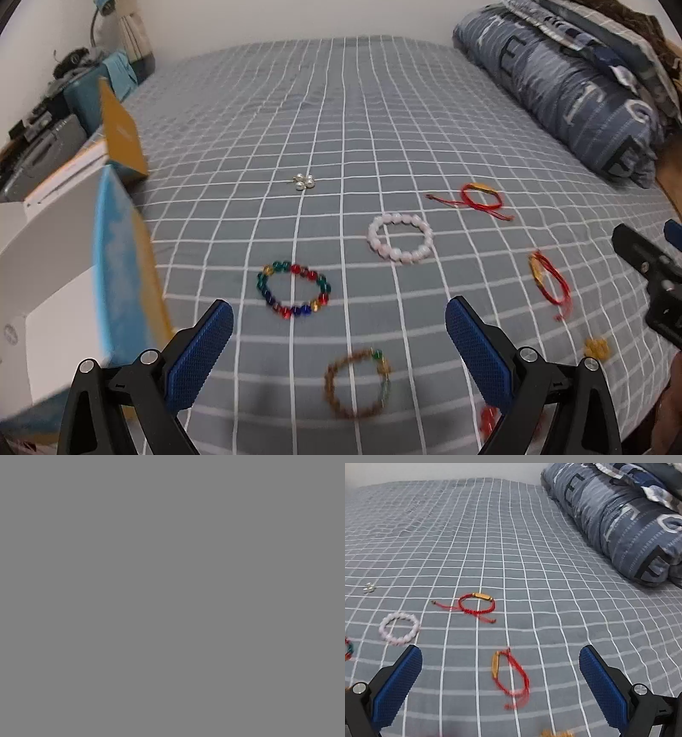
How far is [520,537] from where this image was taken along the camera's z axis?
0.616m

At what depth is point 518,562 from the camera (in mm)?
495

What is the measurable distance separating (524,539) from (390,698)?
1.961ft

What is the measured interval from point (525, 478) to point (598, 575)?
0.834m

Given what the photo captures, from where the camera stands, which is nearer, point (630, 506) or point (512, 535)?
point (630, 506)

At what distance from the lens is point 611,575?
52.4 centimetres

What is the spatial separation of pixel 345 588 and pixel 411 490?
2.521 feet

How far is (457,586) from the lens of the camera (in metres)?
0.389

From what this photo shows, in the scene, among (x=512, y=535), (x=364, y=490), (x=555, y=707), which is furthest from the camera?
(x=364, y=490)

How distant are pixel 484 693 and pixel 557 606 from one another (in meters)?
0.220

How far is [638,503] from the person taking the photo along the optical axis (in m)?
0.428

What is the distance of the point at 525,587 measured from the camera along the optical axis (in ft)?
1.372

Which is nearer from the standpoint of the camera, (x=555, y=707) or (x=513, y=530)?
(x=555, y=707)

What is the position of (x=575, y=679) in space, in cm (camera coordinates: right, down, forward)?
(9.5, 12.2, 27.1)

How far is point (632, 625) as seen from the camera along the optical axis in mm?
356

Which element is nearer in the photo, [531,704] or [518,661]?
[531,704]

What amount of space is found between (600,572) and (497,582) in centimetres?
30.7

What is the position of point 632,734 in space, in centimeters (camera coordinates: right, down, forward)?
(4.0, 4.5, 4.4)

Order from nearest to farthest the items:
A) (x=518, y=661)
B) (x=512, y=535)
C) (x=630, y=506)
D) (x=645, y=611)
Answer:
1. (x=518, y=661)
2. (x=645, y=611)
3. (x=630, y=506)
4. (x=512, y=535)

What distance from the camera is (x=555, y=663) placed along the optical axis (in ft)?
0.952

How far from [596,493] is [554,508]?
1.065 ft

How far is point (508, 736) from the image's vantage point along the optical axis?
0.663ft

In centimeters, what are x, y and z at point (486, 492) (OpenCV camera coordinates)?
(-12.8, -54.0, 86.4)
